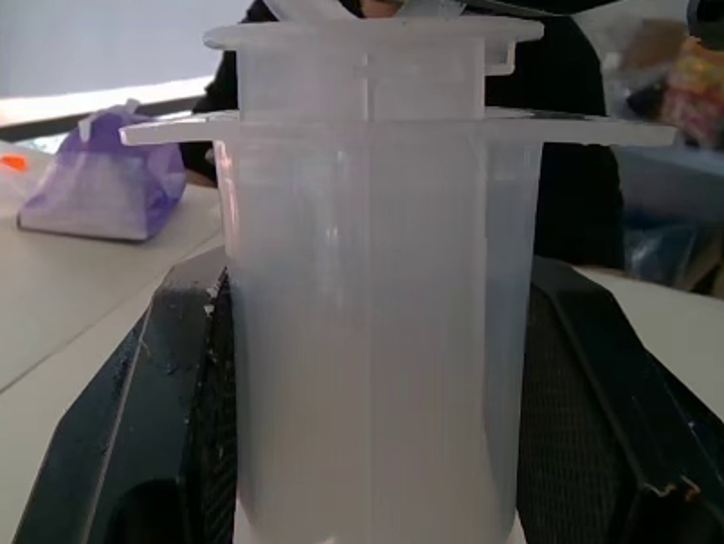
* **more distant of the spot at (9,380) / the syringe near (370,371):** The spot at (9,380).
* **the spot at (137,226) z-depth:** 50.9 centimetres.
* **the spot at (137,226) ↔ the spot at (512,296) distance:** 46.5 centimetres.
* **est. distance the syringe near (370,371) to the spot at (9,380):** 32.0 centimetres.
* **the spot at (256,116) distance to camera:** 7.6 centimetres.
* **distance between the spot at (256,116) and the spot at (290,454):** 4.0 centimetres.
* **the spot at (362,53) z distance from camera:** 7.1 centimetres.
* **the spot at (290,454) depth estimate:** 8.5 centimetres.
